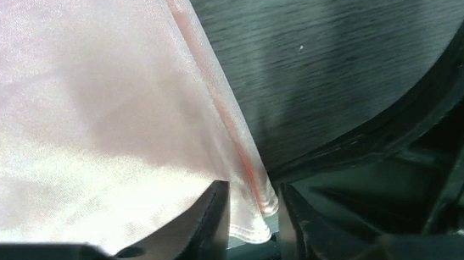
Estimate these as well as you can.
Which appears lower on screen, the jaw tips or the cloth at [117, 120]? the jaw tips
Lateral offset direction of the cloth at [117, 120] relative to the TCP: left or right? left
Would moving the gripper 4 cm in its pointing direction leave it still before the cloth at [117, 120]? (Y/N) N
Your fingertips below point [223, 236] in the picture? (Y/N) N
